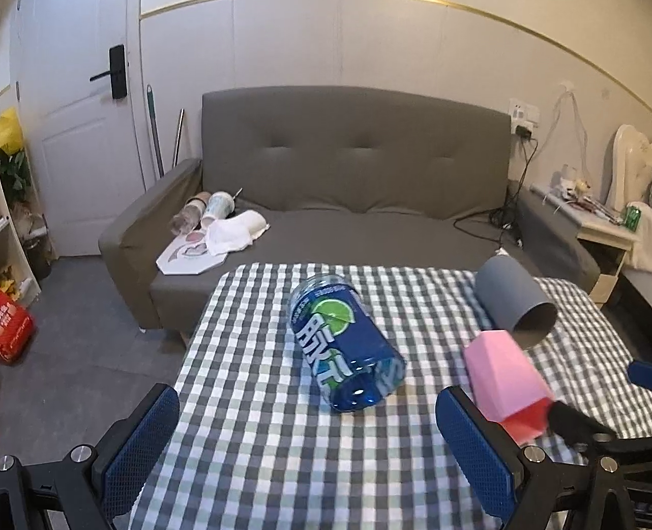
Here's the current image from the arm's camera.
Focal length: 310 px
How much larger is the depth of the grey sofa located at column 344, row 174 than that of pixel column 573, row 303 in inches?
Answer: 27.6
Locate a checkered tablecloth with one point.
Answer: column 298, row 484
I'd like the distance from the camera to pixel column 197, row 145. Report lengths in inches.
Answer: 45.4
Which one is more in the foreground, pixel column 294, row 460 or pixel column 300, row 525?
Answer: pixel column 300, row 525
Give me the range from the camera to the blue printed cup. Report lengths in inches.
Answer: 8.6
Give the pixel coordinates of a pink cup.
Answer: column 507, row 383
